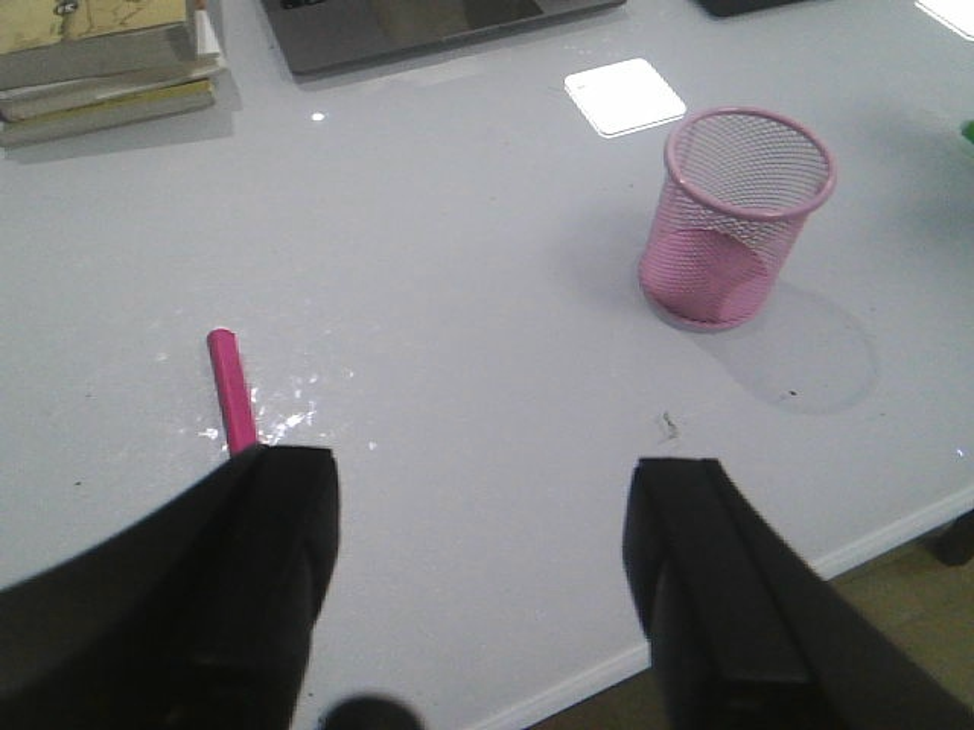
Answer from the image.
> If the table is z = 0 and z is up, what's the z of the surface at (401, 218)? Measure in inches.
~0.0 inches.
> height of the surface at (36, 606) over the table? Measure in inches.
~11.3 inches.
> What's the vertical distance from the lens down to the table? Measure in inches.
~14.2 inches.
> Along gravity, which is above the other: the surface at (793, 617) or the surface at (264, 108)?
The surface at (793, 617).
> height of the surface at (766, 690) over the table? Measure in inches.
~11.1 inches.
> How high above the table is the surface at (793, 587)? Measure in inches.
~10.9 inches.
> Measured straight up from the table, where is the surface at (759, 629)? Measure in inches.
~11.0 inches.
